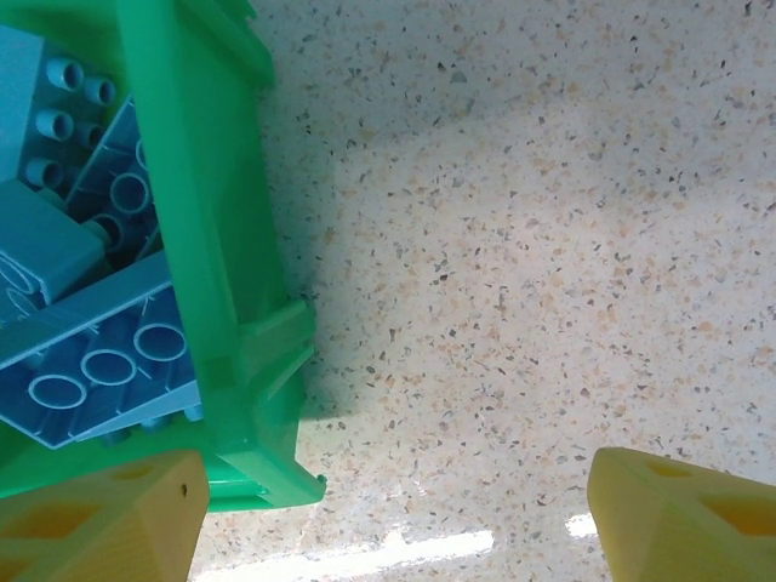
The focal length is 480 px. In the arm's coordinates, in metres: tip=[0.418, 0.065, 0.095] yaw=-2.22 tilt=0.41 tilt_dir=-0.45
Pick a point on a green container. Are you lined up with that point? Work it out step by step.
Green container: at (216, 51)
Going straight down, the gripper lands at: (415, 376)
Offset right in the picture ≈ -0.053 m
Offset up in the picture ≈ 0.101 m
Picture right, in the arm's axes = (cos(yaw), sin(yaw)) = (cos(-2.22), sin(-2.22)) = (-0.605, -0.797)
Picture up, in the arm's axes = (-sin(yaw), cos(yaw)) = (0.797, -0.605)
Move = offset right × picture right + offset up × picture up = -0.053 × (-0.605, -0.797) + 0.101 × (0.797, -0.605) = (0.113, -0.019) m
Goal = tip + move = (0.418, 0.065) + (0.113, -0.019) = (0.531, 0.046) m
Distance to move = √(0.113² + (-0.019)²) = 0.115 m
Lined up (within 0.02 m)? 0.115 ≥ 0.02, so no
